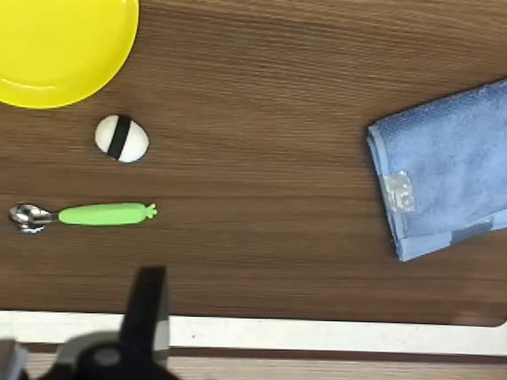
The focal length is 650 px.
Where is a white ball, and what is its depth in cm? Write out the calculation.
Location: (122, 138)
Opposite edges: (100, 121), (141, 156)
Size in the image = √((141 - 100)² + (156 - 121)²) = 54 px
True size ≈ 4.9 cm
Distance from the camera = focal length · true size / size in the image = 650 · 4.9 / 54 = 59.0 cm
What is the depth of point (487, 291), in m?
0.76
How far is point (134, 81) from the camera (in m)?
0.60
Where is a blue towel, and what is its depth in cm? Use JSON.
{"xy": [458, 147], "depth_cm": 64.7}
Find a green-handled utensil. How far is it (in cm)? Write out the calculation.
Location: (122, 214)
Opposite edges: (10, 218), (149, 218)
Size in the image = 149 - 10 = 139 px
True size ≈ 14.0 cm
Distance from the camera = focal length · true size / size in the image = 650 · 14.0 / 139 = 65.5 cm
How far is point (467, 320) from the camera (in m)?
0.78
